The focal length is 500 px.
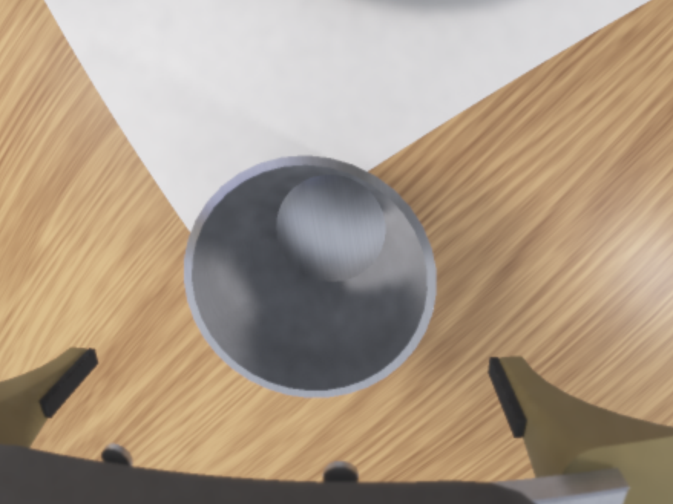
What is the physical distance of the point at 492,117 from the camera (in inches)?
8.97

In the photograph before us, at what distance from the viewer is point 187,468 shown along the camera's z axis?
0.300m

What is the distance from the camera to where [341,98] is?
23.2 cm

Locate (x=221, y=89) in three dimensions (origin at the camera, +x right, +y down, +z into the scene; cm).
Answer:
(-5.7, -8.0, 23.5)

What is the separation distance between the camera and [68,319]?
0.913ft

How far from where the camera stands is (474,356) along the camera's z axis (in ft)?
0.859

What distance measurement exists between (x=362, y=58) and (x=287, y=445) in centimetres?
22.0

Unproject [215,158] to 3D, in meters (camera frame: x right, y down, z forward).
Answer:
(-0.061, -0.047, 0.244)

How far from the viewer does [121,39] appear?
0.758 feet

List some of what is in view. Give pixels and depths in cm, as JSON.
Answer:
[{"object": "cup", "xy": [310, 276], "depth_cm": 25.2}]

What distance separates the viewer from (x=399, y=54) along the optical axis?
22.4cm

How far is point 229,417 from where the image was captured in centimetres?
28.5
